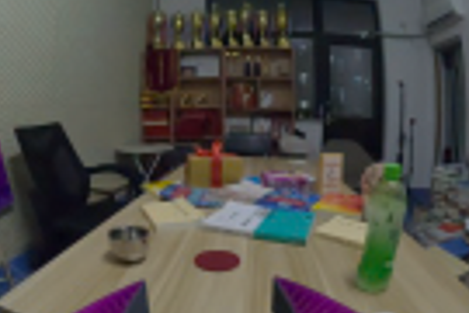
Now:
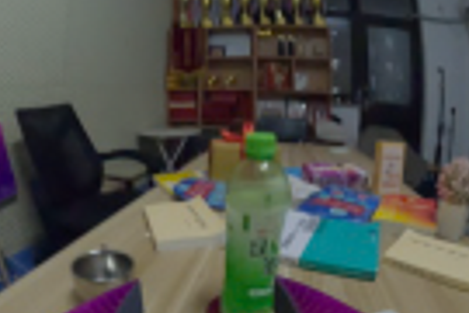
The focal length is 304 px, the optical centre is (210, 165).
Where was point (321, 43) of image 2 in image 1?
[285, 63]
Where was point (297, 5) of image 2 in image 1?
[262, 27]
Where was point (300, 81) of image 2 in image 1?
[265, 99]
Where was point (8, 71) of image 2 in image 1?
[5, 92]
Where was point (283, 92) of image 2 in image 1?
[249, 109]
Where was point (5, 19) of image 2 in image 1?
[2, 43]
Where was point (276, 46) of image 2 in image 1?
[243, 67]
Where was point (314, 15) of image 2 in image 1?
[279, 37]
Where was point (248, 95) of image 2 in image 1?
[217, 113]
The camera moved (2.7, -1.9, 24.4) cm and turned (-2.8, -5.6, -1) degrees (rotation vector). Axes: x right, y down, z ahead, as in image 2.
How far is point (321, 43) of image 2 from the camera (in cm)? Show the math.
Match in image 1: (285, 63)
Lens distortion: too large to triangulate
Depth ≈ 295.3 cm
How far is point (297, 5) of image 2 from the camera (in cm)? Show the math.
Match in image 1: (262, 27)
Lens distortion: too large to triangulate
Depth ≈ 284.9 cm
